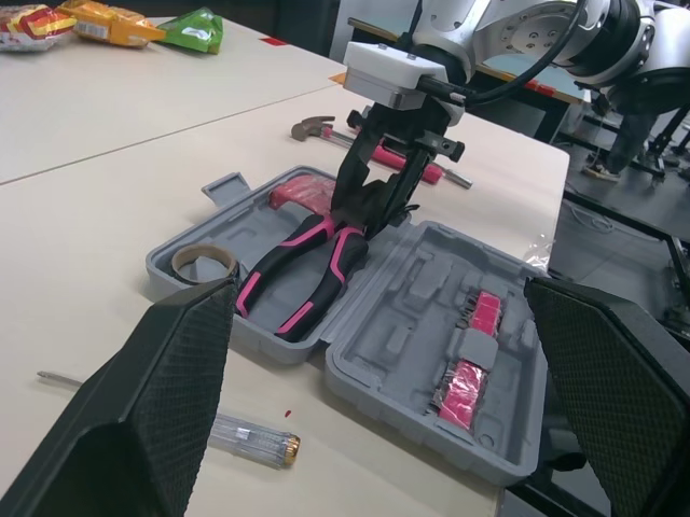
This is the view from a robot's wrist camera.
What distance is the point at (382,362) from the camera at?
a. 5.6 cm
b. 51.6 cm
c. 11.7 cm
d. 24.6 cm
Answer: d.
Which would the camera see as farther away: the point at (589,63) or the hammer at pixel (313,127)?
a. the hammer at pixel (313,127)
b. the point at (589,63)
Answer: a.
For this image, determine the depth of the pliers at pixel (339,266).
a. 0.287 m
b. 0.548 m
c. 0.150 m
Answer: a.
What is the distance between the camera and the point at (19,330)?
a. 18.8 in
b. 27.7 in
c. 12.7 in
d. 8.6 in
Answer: d.
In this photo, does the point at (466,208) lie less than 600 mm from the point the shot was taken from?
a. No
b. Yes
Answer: b.
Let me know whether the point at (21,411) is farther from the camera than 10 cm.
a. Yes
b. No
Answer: a.
